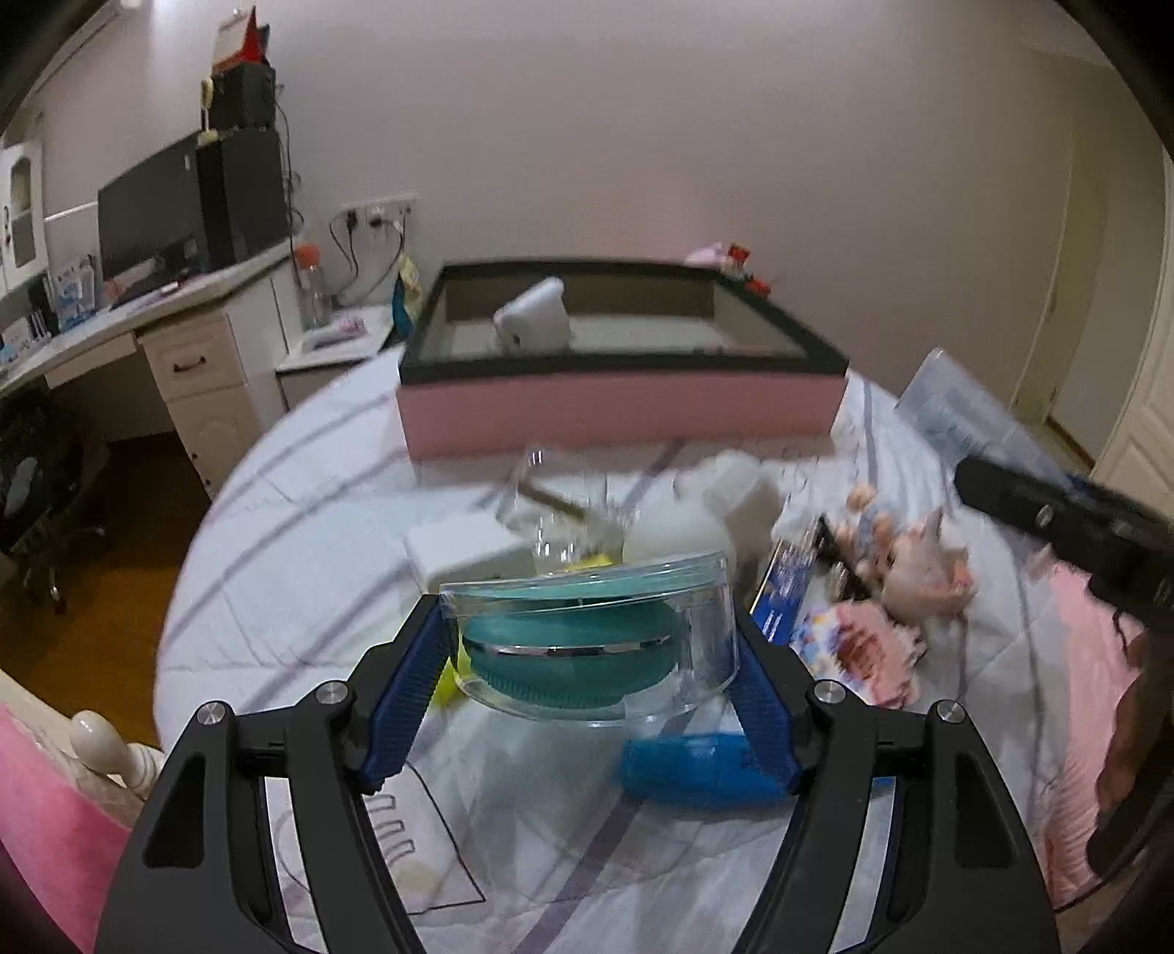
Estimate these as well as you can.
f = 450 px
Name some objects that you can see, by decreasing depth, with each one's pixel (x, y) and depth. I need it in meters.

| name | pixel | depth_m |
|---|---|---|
| blue package | [403, 323] | 1.125 |
| white roll | [537, 321] | 0.305 |
| pink box | [659, 351] | 0.226 |
| pink figurine | [869, 544] | 0.170 |
| white round object | [668, 528] | 0.163 |
| blue package | [778, 602] | 0.162 |
| white box | [469, 547] | 0.155 |
| pink figurine | [926, 578] | 0.138 |
| blue plastic object | [711, 771] | 0.110 |
| blue plastic object | [596, 680] | 0.083 |

